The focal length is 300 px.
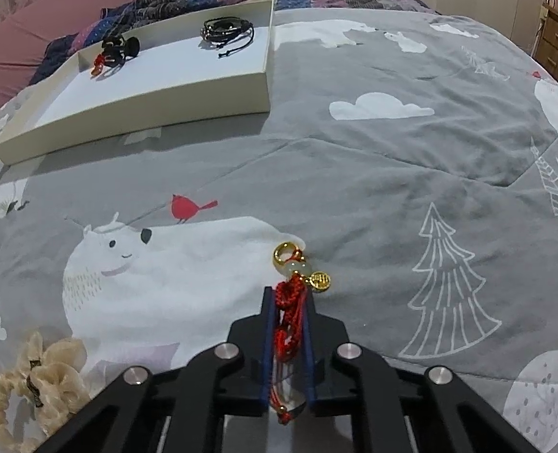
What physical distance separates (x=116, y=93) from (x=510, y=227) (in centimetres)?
38.4

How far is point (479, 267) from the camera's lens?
0.127m

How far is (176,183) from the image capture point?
18.2cm

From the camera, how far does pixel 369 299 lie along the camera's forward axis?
128mm

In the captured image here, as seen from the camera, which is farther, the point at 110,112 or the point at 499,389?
the point at 110,112

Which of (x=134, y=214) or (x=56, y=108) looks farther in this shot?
(x=56, y=108)

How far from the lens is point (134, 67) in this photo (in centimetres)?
31.3

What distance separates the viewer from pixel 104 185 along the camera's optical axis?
191 millimetres

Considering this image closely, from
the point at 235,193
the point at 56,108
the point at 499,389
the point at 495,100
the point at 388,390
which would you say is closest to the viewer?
the point at 388,390

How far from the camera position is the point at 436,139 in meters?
0.180

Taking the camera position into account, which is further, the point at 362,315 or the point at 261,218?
the point at 261,218

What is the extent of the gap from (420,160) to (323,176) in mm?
65

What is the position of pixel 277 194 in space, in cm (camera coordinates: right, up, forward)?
(-0.1, 1.8, 16.7)

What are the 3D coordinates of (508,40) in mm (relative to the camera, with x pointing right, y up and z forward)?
(374, 301, 302)

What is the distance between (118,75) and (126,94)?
7.5 cm

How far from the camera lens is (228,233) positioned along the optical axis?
156mm

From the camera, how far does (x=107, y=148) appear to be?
0.713 feet

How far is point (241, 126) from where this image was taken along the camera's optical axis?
0.676 feet

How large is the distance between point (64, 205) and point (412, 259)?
23.9cm

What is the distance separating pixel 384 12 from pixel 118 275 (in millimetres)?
476

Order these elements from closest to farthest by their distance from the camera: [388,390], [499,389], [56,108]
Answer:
[388,390]
[499,389]
[56,108]

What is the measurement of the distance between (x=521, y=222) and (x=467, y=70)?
191 millimetres

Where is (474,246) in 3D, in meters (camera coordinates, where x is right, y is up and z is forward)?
(0.104, -0.012, 0.134)
